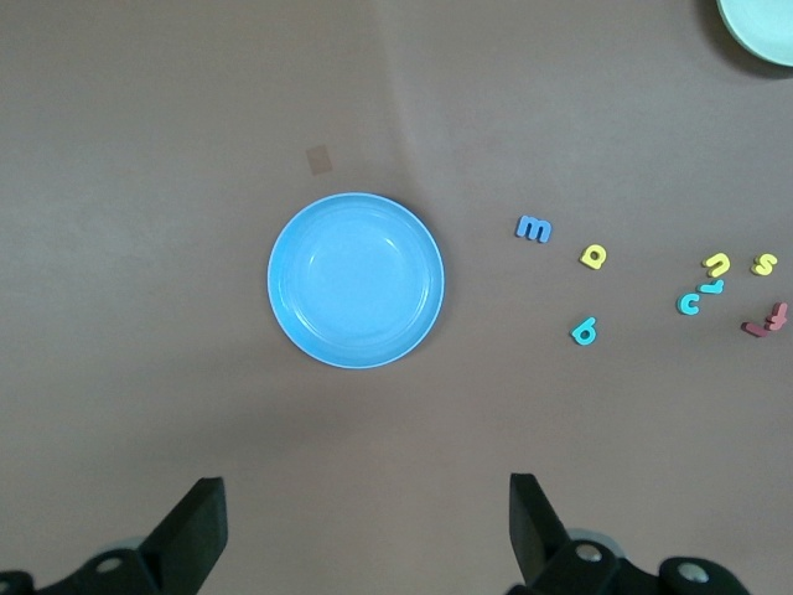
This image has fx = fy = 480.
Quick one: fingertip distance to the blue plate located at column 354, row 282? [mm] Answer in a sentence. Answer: The gap between the jaw tips and the blue plate located at column 354, row 282 is about 406 millimetres.
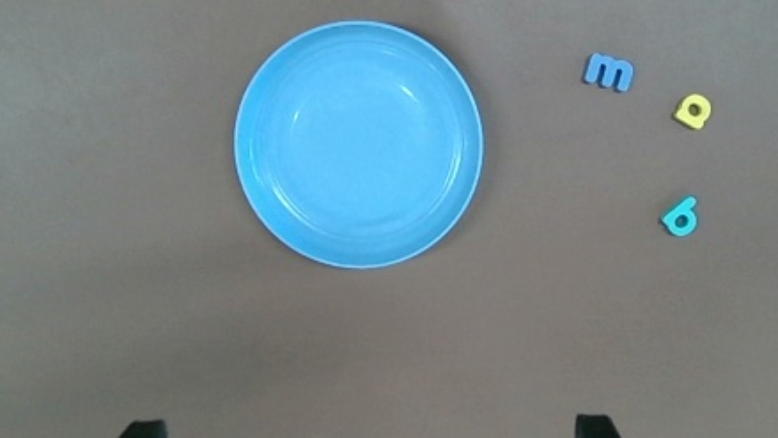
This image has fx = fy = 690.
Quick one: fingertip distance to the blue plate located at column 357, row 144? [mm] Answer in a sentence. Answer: The gap between the jaw tips and the blue plate located at column 357, row 144 is about 414 millimetres.
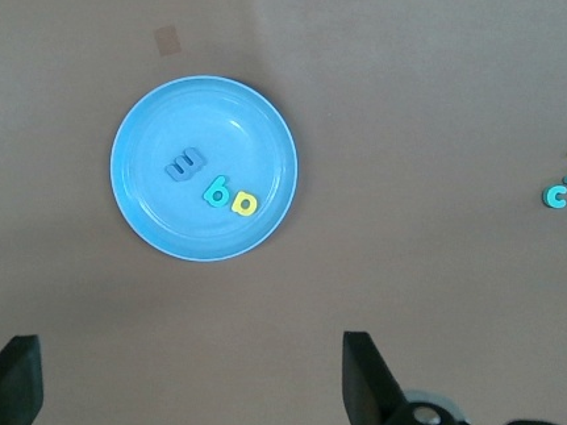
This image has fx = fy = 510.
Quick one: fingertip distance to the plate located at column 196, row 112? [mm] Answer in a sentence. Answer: The gap between the jaw tips and the plate located at column 196, row 112 is about 406 millimetres.
